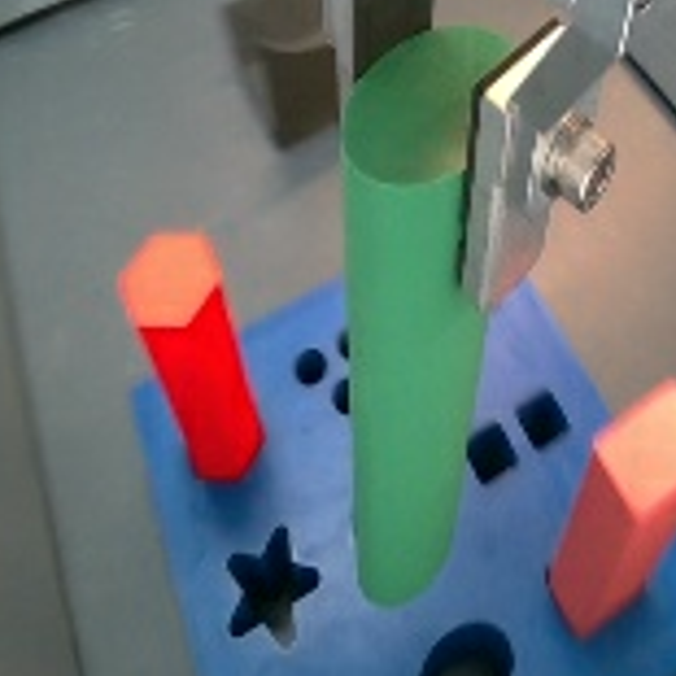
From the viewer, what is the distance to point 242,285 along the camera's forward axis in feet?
1.574

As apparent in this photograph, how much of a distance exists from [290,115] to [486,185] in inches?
16.58

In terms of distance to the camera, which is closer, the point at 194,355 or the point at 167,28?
the point at 194,355

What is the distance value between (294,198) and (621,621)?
1.038 feet

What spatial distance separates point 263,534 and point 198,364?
3.29 inches

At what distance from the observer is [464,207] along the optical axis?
13.4 cm

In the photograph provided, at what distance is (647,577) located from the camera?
11.73 inches

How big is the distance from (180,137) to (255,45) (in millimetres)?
85

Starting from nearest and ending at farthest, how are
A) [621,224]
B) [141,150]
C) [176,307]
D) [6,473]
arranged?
1. [176,307]
2. [6,473]
3. [621,224]
4. [141,150]

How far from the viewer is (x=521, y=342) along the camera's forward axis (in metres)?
0.379

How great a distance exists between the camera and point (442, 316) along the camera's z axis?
151mm

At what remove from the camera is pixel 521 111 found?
10.9cm

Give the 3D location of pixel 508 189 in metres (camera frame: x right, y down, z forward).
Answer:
(0.029, -0.019, 0.116)

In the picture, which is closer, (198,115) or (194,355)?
(194,355)

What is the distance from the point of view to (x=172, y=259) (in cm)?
29.3

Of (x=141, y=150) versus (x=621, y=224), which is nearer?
(x=621, y=224)

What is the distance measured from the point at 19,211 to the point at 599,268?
0.426m

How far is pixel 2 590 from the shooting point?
365 mm

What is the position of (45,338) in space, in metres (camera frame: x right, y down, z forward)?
(-0.196, 0.000, 0.475)

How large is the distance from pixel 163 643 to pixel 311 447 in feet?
0.376

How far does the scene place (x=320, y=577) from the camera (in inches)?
13.32

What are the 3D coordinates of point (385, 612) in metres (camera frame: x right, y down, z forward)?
(0.023, 0.097, 0.321)

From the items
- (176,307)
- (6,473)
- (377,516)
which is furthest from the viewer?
(6,473)
